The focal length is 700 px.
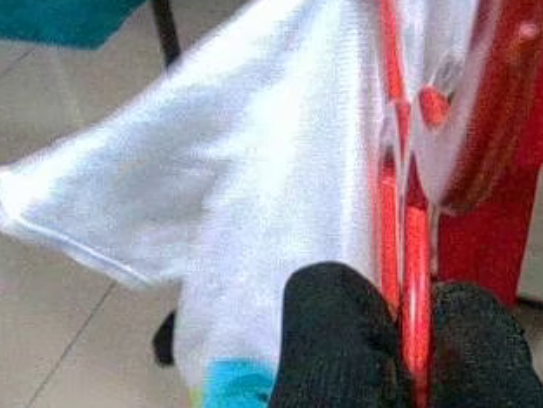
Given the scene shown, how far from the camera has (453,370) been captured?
0.071m

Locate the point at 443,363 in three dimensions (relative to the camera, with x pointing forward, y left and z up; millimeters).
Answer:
(73, -18, -17)

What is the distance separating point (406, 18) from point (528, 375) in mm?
89

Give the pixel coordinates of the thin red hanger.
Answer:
[394,157]

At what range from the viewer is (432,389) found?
7.1 centimetres

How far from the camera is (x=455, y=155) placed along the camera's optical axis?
60mm

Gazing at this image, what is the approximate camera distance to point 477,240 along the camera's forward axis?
0.622 m

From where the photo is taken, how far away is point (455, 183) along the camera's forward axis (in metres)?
0.062

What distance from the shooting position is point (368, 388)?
0.066 metres

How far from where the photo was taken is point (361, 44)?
0.514 ft

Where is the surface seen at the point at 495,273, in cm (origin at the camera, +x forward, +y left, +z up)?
(65.6, -21.3, -6.6)

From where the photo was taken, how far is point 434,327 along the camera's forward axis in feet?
0.259
